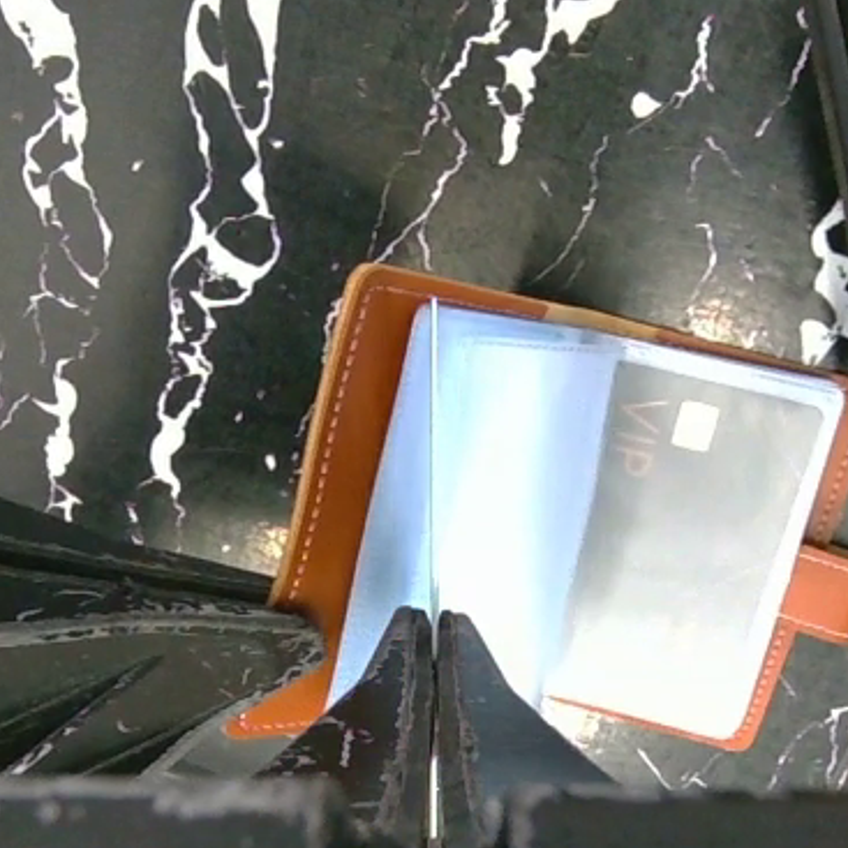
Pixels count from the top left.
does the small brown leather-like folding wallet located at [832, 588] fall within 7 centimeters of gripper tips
no
